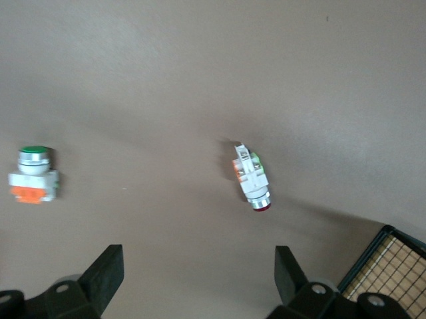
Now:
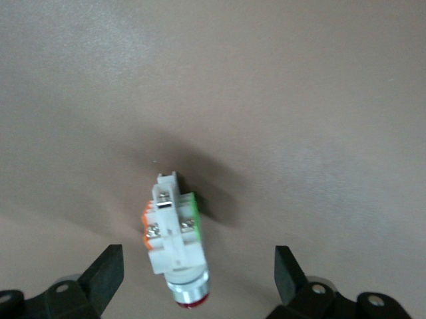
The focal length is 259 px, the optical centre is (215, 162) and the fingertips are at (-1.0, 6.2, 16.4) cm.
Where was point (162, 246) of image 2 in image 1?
[246, 178]
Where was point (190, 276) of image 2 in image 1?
[260, 193]
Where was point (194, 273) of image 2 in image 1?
[262, 192]
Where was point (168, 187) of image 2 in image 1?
[244, 150]
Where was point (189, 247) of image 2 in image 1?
[259, 177]
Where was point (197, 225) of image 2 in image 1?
[262, 166]
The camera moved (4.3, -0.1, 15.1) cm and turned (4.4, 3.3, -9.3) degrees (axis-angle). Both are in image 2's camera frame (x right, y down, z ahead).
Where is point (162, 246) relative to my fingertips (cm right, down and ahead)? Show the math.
In image 1: (246, 178)
Lens distortion: small
Without the rotation = (246, 178) rotated by (-4.4, -3.3, 9.3) degrees = (227, 202)
Parallax in x = 227 - 162 = 65 px
Pixels from centre = 227 - 215 = 12 px
Depth = (focal length * move right - pixels from centre * move ahead) / parallax = (259 * 4.3 - 12 * 15.1) / 65 = (1113.7 - 181.2) / 65 = 932.5 / 65 = 14.3 cm
Right of the camera = (x - centre x) * depth / focal length = (162 - 215) * 14.3 / 259 = -2.9 cm
Down from the camera = (y - centre y) * depth / focal length = (246 - 162) * 14.3 / 259 = 4.6 cm
Offset = (right, down, depth) - fingertips = (-2.9, 4.6, 14.3) - (-1.0, 6.2, 16.4) = (-1.9, -1.6, -2.1) cm
Between the fingers? maybe
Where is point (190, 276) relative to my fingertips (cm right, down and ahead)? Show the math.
In image 1: (260, 193)
Lens distortion: small
Without the rotation = (260, 193) rotated by (-4.4, -3.3, 9.3) degrees = (238, 219)
Parallax in y = 219 - 276 = -57 px
Pixels from centre = 219 - 162 = 57 px
Depth = (focal length * move down - pixels from centre * move ahead) / parallax = (259 * (-0.1) - 57 * 15.1) / (-57) = (-25.9 - 860.7) / (-57) = -886.6 / (-57) = 15.6 cm
Right of the camera = (x - centre x) * depth / focal length = (190 - 215) * 15.6 / 259 = -1.5 cm
Down from the camera = (y - centre y) * depth / focal length = (276 - 162) * 15.6 / 259 = 6.9 cm
Offset = (right, down, depth) - fingertips = (-1.5, 6.9, 15.6) - (-1.0, 6.2, 16.4) = (-0.5, 0.7, -0.8) cm
Between the fingers? yes
